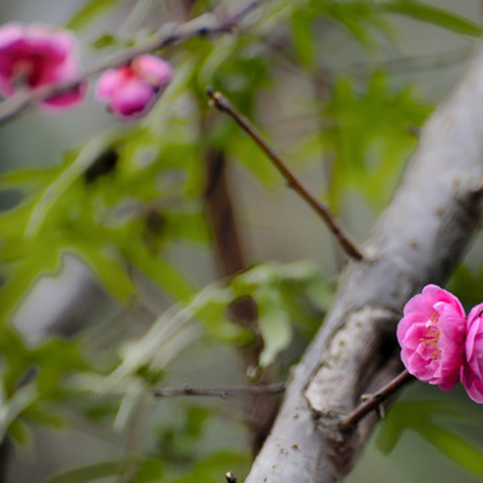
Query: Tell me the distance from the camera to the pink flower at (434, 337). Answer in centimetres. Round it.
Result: About 32 centimeters from the camera.
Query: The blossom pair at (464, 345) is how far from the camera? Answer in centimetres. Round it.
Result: Depth: 31 centimeters.
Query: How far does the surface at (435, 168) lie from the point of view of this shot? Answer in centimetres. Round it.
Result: I'd estimate 42 centimeters.
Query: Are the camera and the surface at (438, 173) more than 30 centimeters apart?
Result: yep
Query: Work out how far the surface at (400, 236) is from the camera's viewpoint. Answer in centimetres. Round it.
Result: That's 40 centimeters.
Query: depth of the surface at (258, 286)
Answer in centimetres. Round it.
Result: It's 43 centimeters away.
